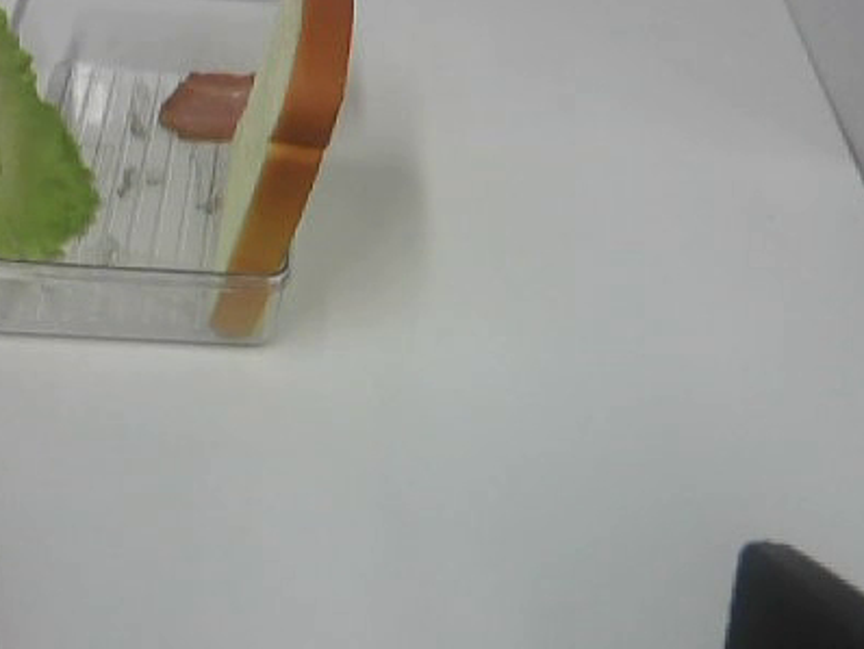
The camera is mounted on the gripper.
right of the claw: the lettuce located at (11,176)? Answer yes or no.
no
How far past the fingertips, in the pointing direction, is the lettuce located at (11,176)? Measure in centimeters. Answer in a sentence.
Along the tool axis, the lettuce located at (11,176) sits beyond the tool tip by 35.0 cm.
